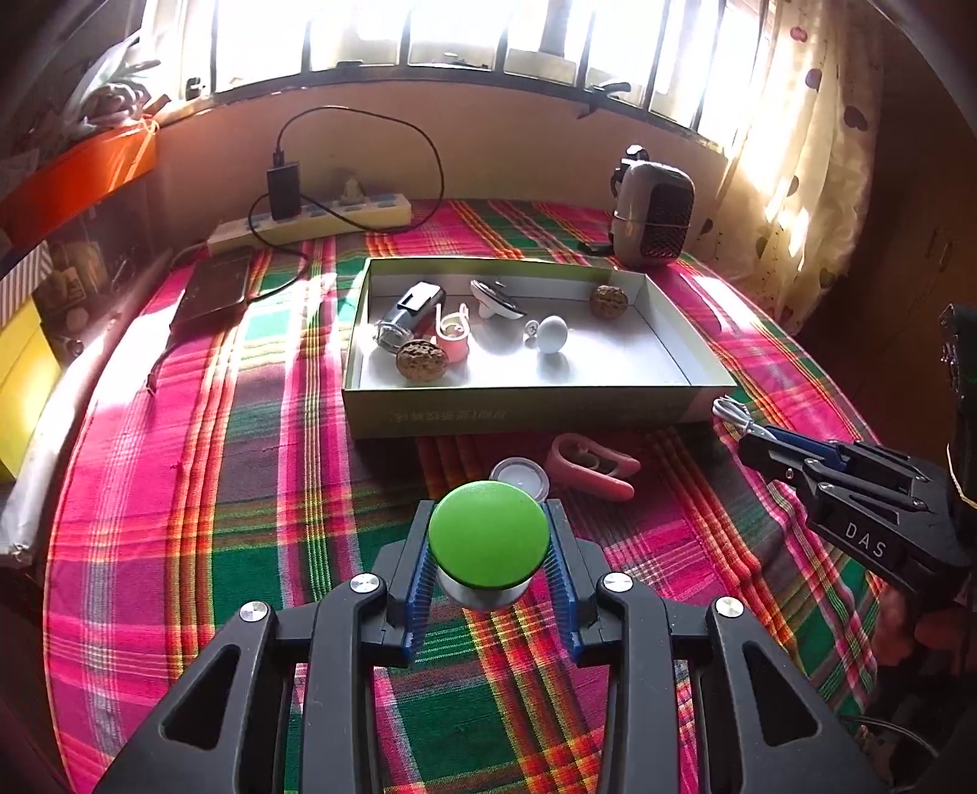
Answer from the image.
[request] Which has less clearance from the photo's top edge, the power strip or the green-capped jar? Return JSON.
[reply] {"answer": "the power strip"}
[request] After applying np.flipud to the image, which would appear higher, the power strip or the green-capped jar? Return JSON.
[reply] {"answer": "the green-capped jar"}
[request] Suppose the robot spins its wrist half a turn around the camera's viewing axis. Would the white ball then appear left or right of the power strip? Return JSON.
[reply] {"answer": "left"}
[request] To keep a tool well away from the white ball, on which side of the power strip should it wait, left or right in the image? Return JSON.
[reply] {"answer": "left"}
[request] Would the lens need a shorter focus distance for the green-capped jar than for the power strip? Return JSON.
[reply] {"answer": "yes"}
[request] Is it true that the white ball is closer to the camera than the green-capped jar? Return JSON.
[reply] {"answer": "no"}
